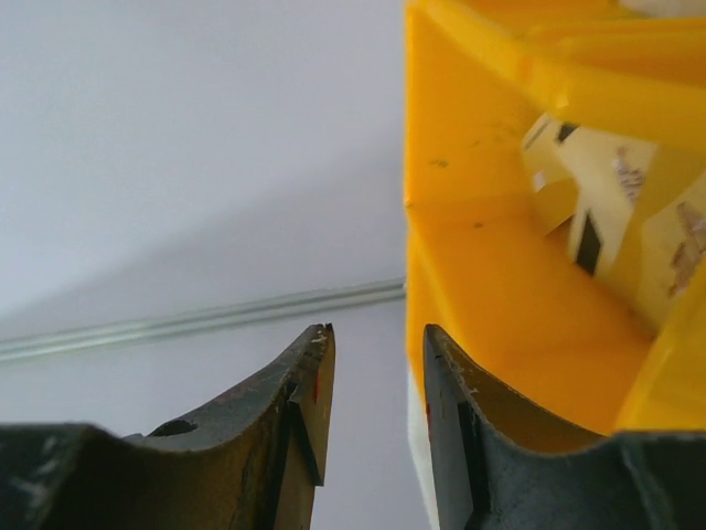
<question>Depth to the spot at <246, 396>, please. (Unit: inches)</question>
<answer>~3.5 inches.</answer>
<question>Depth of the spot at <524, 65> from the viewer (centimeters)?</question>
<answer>~10.5 centimeters.</answer>
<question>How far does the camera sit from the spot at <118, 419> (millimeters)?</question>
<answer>~780 millimeters.</answer>
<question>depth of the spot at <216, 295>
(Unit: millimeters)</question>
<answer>~829 millimeters.</answer>
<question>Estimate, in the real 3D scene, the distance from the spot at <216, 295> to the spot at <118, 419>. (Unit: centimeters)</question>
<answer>~24.4 centimeters.</answer>
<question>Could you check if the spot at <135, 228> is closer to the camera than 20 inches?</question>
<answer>Nope.</answer>
